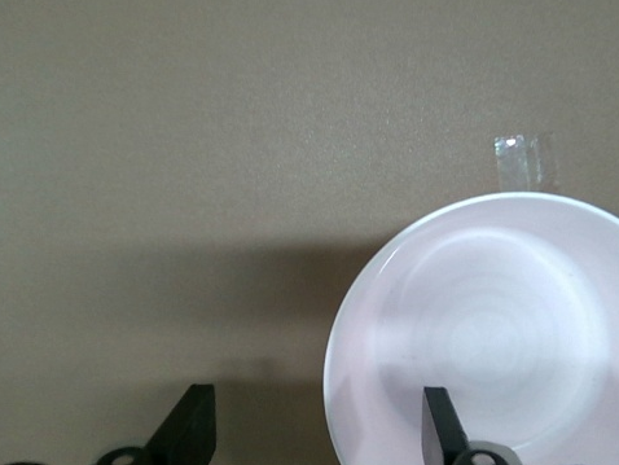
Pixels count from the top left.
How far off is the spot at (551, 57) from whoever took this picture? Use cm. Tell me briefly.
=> The spot at (551, 57) has a depth from the camera of 18.3 centimeters.
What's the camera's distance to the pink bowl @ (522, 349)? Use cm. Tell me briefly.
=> The pink bowl @ (522, 349) is at a depth of 19.0 centimeters.
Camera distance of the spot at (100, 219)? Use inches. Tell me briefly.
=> The camera is separated from the spot at (100, 219) by 8.2 inches.
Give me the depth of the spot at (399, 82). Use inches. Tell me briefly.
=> The camera sees the spot at (399, 82) at a depth of 7.5 inches.
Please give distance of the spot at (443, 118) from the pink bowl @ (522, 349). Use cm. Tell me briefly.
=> The estimated distance from the pink bowl @ (522, 349) to the spot at (443, 118) is 9.5 centimeters.
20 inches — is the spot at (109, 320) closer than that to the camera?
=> yes
